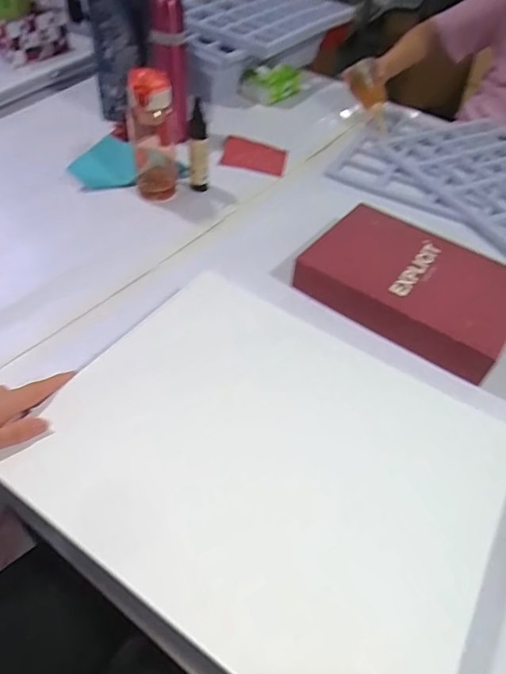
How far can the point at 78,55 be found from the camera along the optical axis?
119.3cm

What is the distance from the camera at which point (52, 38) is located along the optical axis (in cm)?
116.0

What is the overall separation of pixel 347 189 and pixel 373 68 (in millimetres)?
375

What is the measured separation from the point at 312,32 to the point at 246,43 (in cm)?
19.3

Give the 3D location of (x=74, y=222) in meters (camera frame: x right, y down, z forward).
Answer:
(-0.278, -0.178, 0.717)

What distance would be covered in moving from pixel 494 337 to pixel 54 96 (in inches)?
44.62

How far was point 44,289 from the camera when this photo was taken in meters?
0.643

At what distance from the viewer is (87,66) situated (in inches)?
47.22

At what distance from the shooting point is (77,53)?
47.19 inches

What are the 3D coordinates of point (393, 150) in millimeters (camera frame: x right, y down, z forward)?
(325, -432, 1067)

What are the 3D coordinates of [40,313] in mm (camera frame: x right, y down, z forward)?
(-282, -31, 612)

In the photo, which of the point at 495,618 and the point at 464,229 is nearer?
the point at 495,618

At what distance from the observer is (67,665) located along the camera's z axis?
0.432m

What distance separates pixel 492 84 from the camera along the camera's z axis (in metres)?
1.314

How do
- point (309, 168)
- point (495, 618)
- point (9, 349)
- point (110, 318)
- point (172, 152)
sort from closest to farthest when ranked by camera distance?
1. point (495, 618)
2. point (9, 349)
3. point (110, 318)
4. point (172, 152)
5. point (309, 168)

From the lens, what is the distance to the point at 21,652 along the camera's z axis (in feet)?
1.419

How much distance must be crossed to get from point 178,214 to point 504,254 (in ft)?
1.946

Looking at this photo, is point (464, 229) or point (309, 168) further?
point (309, 168)

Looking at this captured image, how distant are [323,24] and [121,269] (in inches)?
39.80

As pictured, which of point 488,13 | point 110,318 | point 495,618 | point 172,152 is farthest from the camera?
point 488,13

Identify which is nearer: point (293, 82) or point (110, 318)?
point (110, 318)

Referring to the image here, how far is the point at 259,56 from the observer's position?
1.141m

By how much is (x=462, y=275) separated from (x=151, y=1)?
751 mm
